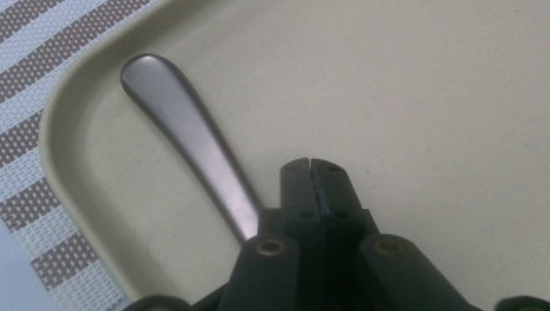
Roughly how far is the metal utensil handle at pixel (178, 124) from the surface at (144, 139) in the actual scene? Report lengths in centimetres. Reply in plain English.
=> The distance from the metal utensil handle at pixel (178, 124) to the surface at (144, 139) is 1.3 centimetres.
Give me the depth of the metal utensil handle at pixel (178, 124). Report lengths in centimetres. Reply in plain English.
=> Along the camera's viewing axis, the metal utensil handle at pixel (178, 124) is 12.0 centimetres out.
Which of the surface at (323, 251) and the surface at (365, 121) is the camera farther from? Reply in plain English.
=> Checking the surface at (323, 251) against the surface at (365, 121), the farther from the camera turns out to be the surface at (365, 121).
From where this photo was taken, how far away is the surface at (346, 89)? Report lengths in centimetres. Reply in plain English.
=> The camera sees the surface at (346, 89) at a depth of 12.7 centimetres.
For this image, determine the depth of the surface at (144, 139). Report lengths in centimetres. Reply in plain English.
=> The surface at (144, 139) has a depth from the camera of 12.1 centimetres.
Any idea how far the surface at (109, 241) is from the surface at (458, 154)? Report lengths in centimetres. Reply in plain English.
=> The segment joining the surface at (109, 241) and the surface at (458, 154) has a length of 11.3 centimetres.
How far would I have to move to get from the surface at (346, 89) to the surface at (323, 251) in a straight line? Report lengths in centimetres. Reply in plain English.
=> Between the surface at (346, 89) and the surface at (323, 251), the distance is 6.8 centimetres.
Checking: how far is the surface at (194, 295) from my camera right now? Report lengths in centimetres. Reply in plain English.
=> Along the camera's viewing axis, the surface at (194, 295) is 10.9 centimetres out.
